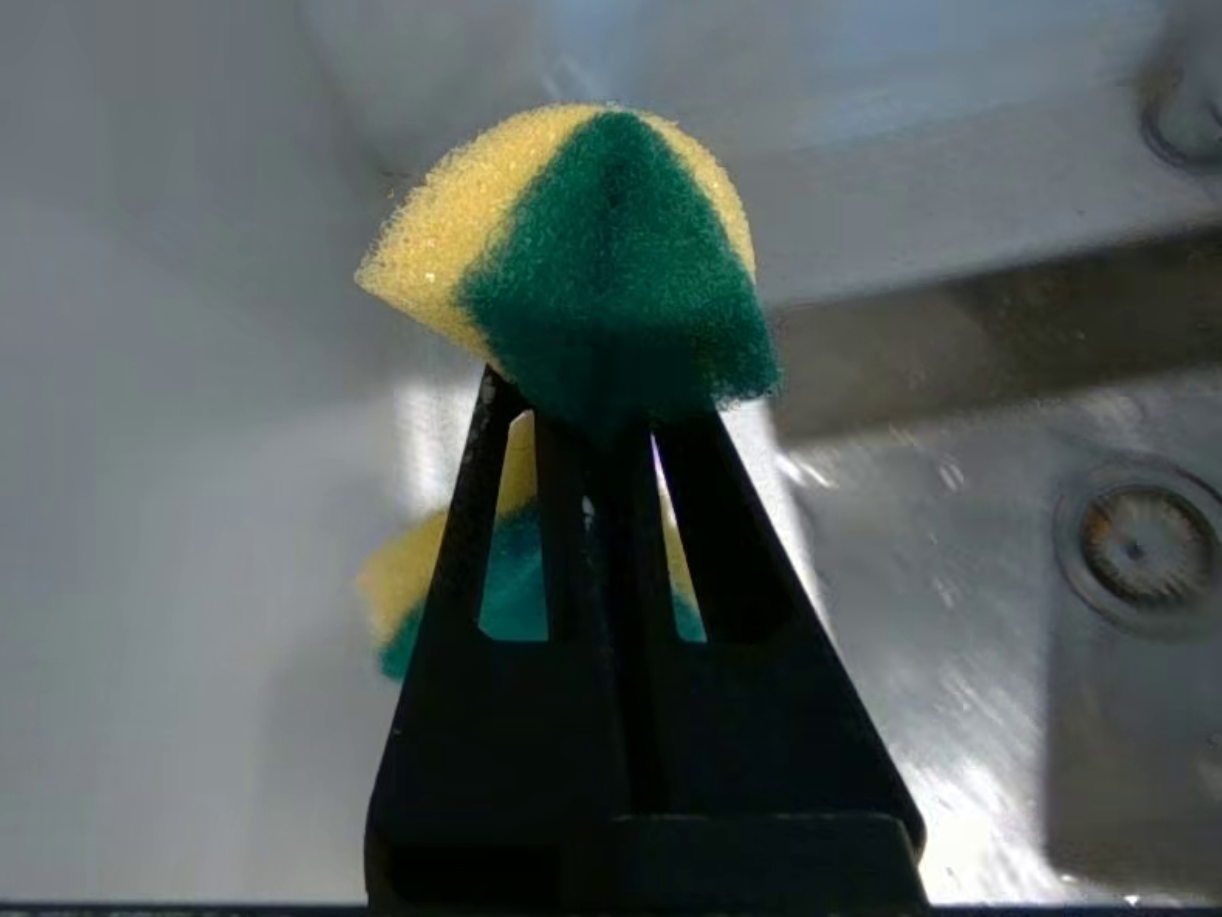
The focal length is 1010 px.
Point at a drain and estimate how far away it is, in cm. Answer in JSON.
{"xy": [1149, 532], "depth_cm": 66.2}
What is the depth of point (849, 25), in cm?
50.6
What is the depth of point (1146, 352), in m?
0.662
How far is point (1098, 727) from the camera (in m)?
0.618
